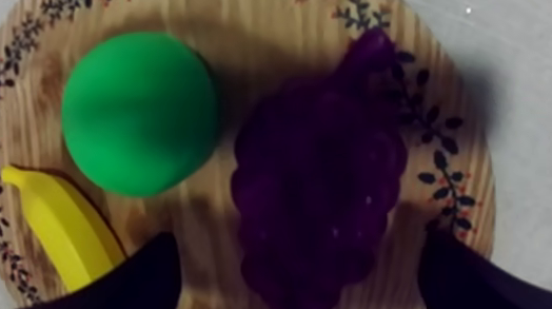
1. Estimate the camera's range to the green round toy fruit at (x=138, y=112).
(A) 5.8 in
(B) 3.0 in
A
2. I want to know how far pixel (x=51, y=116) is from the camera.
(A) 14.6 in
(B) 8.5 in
B
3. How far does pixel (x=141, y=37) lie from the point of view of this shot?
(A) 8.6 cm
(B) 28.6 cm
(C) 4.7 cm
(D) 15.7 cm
D
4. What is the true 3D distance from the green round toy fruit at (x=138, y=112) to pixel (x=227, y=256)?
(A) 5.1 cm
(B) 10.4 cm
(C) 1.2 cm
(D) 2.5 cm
B
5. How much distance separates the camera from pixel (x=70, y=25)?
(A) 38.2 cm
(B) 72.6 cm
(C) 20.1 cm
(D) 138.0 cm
C
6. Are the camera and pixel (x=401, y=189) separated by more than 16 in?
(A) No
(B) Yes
A
